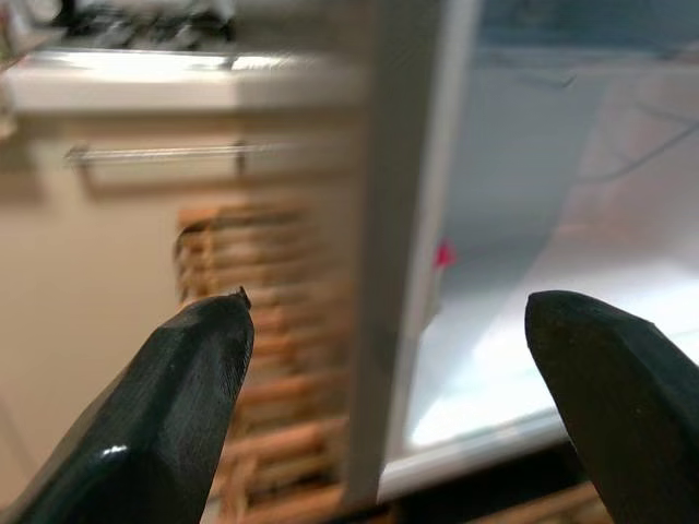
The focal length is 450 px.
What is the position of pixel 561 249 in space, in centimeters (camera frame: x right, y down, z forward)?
(22.2, -1.7, 46.4)

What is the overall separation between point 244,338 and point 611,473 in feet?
0.236

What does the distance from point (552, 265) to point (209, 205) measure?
0.421 meters

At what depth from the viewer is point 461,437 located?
0.883 feet

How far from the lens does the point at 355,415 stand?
0.675 ft

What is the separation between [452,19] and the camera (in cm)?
11.7

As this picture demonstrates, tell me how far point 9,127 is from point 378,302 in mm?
481

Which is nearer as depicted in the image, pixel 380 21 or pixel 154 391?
pixel 154 391

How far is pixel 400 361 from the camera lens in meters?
0.194

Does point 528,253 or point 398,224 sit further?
point 528,253

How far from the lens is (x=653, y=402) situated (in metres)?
0.063

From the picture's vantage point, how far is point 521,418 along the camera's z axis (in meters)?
0.283

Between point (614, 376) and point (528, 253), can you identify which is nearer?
point (614, 376)

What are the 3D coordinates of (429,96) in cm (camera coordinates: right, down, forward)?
(2.3, -4.9, 12.8)

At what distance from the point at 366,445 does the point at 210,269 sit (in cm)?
31.7

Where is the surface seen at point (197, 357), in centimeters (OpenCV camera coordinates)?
(-2.4, 1.4, 7.0)

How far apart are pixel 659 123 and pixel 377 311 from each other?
1.352ft

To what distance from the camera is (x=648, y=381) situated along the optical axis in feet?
0.211

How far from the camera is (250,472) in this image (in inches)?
10.90

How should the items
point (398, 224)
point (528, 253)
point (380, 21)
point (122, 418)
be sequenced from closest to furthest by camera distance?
point (122, 418) < point (380, 21) < point (398, 224) < point (528, 253)

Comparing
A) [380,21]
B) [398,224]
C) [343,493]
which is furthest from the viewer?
[343,493]

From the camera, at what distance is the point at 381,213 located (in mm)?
146

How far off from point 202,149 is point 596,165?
45.0cm
